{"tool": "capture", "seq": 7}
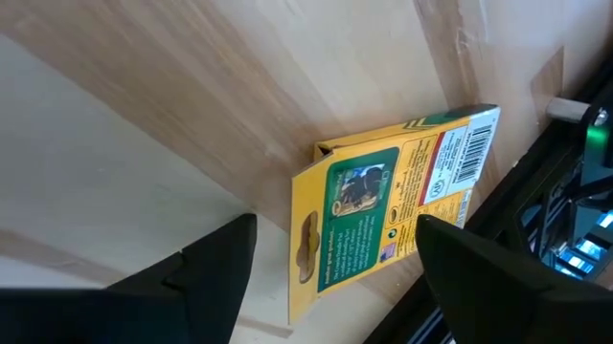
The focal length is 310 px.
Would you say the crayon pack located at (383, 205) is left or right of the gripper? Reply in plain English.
Relative to my fingers, the crayon pack located at (383, 205) is on my right.

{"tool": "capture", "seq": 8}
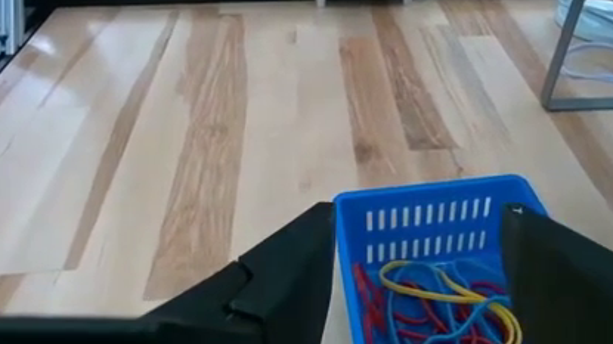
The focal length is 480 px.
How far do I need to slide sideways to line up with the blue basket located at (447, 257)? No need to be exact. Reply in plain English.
To be in line with the blue basket located at (447, 257), the fingertips should slide 35 mm right.

